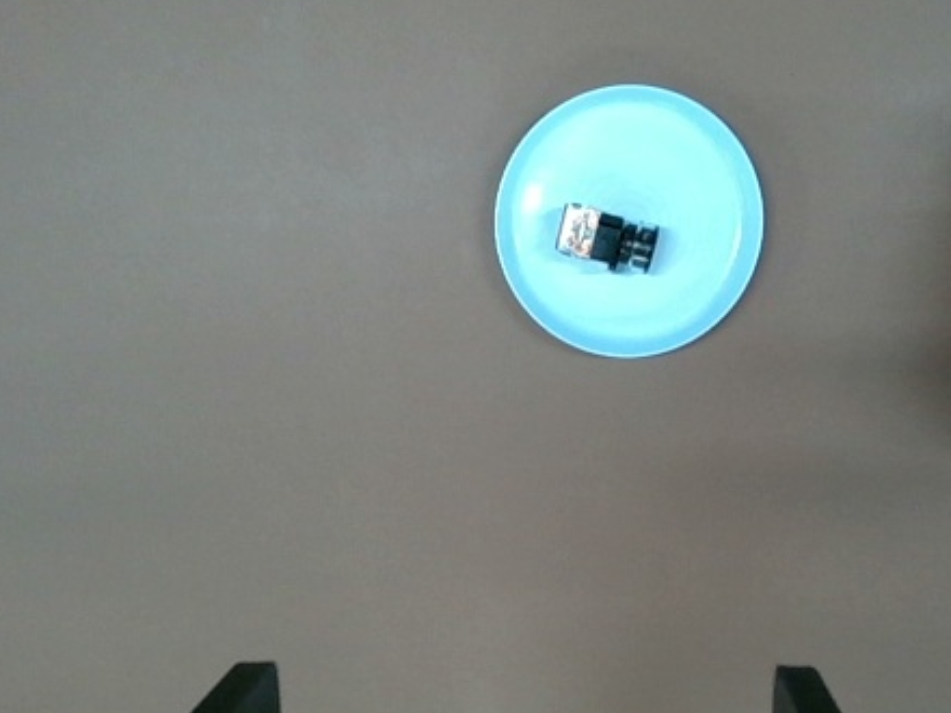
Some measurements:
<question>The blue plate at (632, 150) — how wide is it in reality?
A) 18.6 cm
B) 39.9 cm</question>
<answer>A</answer>
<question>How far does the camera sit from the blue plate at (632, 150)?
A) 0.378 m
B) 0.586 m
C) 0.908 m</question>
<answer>B</answer>
